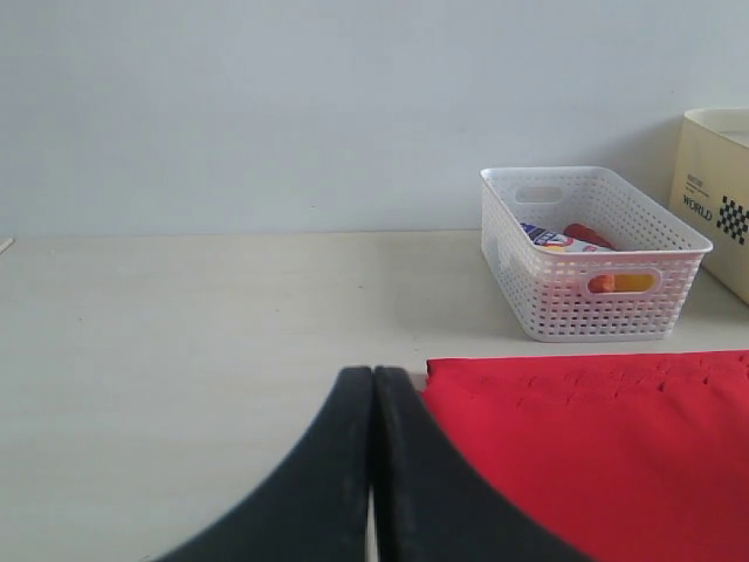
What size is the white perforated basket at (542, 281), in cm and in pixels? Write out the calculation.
Physical size ≈ 20.3 cm
Edge pixels: (485, 256), (706, 252)
Size in the image = √((706 - 485)² + (256 - 252)²) = 221 px
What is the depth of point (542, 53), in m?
0.593
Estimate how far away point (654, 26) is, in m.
0.586
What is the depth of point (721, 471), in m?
0.354
